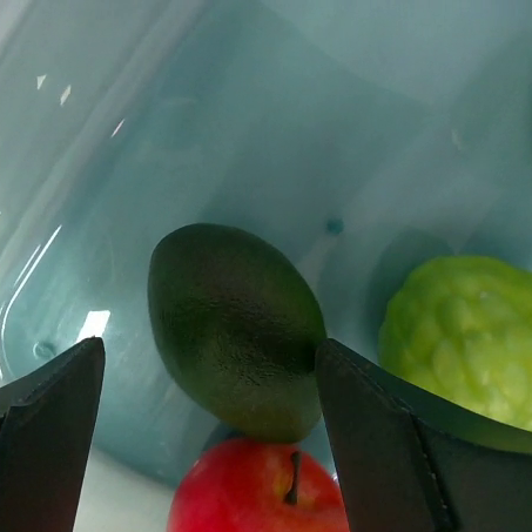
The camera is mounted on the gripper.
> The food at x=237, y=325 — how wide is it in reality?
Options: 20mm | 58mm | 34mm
58mm
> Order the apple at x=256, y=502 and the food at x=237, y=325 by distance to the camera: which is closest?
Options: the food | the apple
the food
